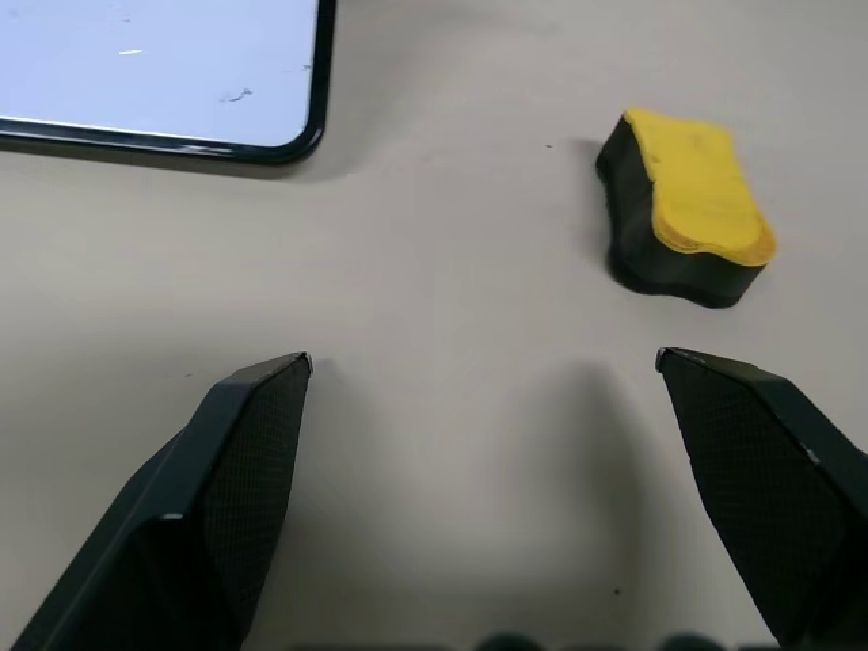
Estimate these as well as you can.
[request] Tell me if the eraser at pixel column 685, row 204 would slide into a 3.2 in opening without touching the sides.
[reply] yes
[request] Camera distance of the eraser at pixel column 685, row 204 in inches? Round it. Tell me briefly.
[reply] The distance between the lens and the eraser at pixel column 685, row 204 is 5 in.
